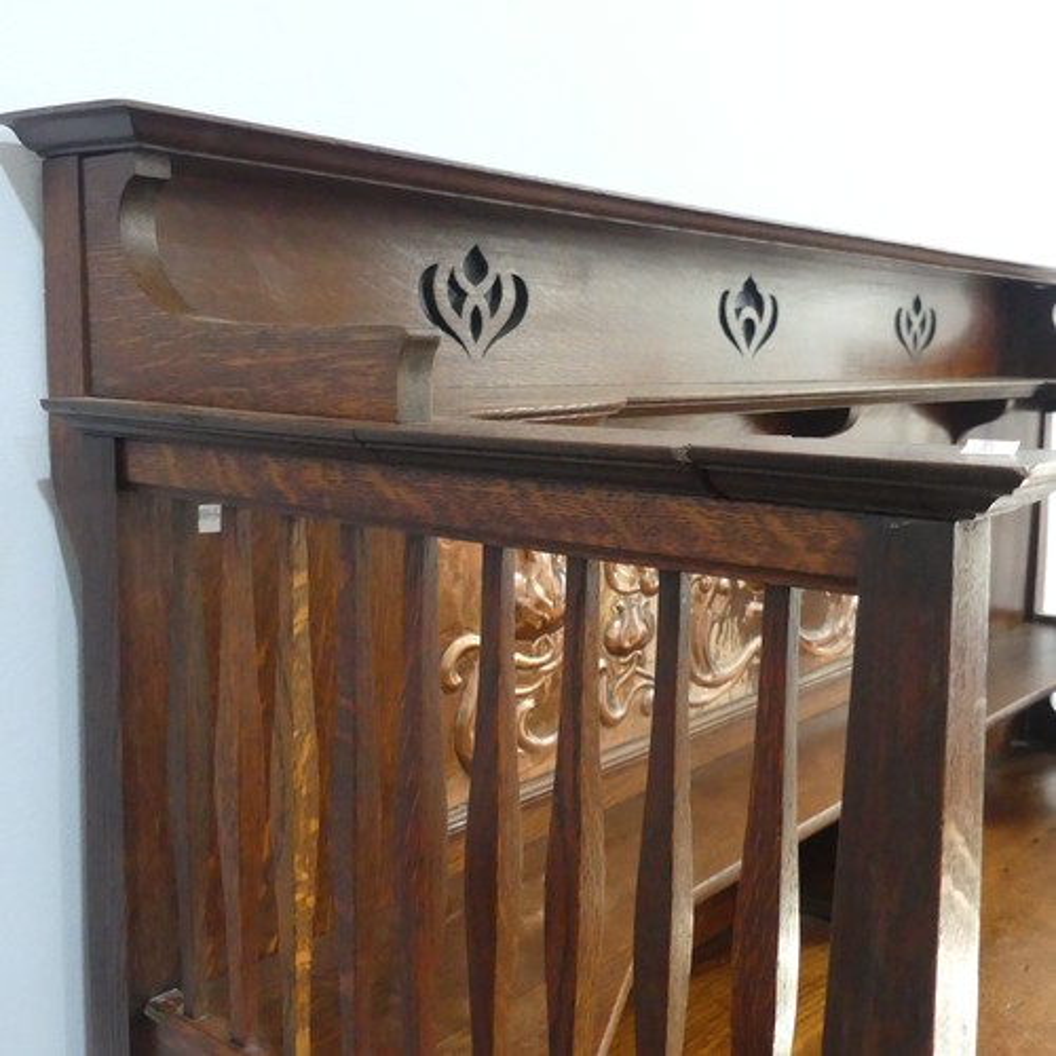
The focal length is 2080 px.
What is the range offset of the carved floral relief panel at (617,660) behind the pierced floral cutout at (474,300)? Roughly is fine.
22 centimetres.
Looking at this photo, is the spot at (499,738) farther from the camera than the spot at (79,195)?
No.
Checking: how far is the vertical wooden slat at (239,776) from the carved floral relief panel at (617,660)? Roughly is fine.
45 centimetres.
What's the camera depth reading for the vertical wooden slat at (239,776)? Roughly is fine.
112 centimetres.
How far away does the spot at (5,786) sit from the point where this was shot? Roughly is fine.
118 centimetres.
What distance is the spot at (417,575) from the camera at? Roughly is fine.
100 centimetres.
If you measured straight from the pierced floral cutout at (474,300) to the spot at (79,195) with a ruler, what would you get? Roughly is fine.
27 centimetres.
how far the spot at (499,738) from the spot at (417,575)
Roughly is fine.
9 centimetres.
